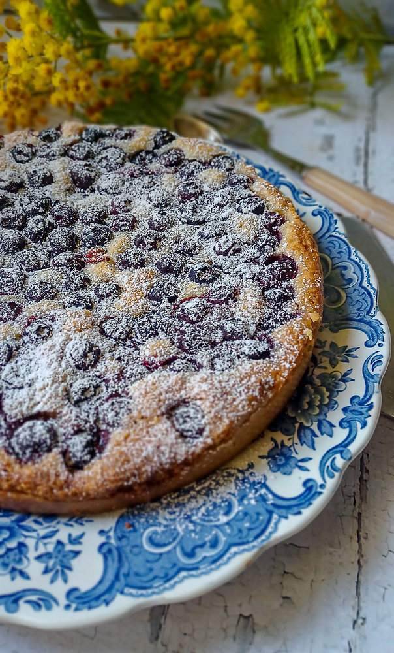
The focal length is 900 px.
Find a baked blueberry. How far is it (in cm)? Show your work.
Position in the image: (32, 440)
Opposite edges: (14, 452), (53, 427)
Span in the image = √((53 - 14)² + (452 - 427)²) = 46 px
Physical span ≈ 1.4 cm
Distance from the camera = focal length · physical span / span in the image = 900 · 1.4 / 46 = 27.4 cm
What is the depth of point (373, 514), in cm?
29.2
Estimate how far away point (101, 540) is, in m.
0.261
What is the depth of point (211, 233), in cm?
33.0
